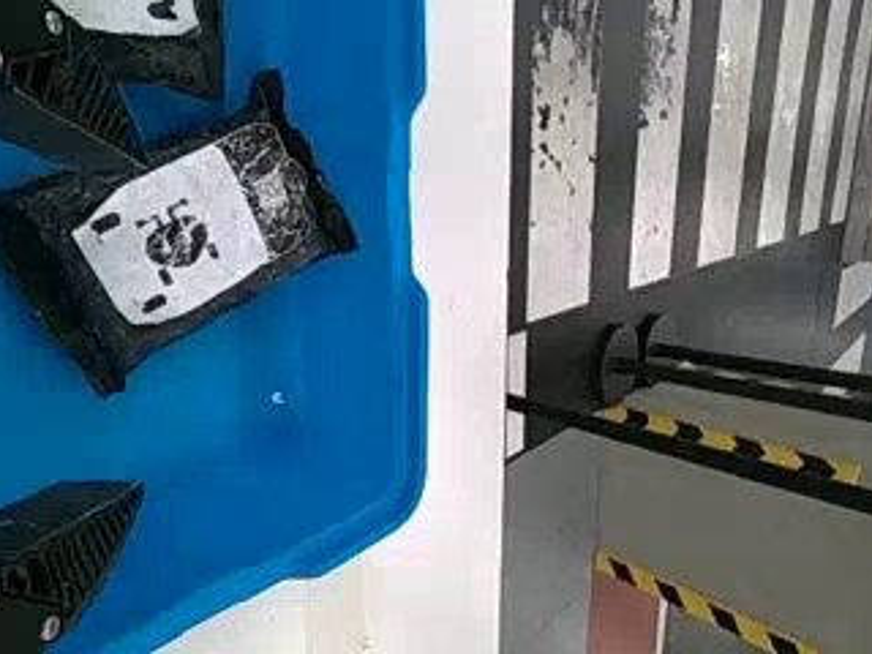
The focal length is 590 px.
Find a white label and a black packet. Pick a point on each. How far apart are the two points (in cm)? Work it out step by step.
White label: at (173, 243), depth ~ 23.3 cm
Black packet: at (134, 252), depth ~ 22.5 cm
Gap across the image ~ 1.3 cm
Depth gap = 23.3 - 22.5 = 0.8 cm
Straight-line distance = sqrt(gap across the image**2 + depth gap**2) = sqrt(1.3**2 + 0.8**2) = 1.5 cm
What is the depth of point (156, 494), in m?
0.279
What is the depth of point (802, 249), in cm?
414.9
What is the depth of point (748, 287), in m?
3.415
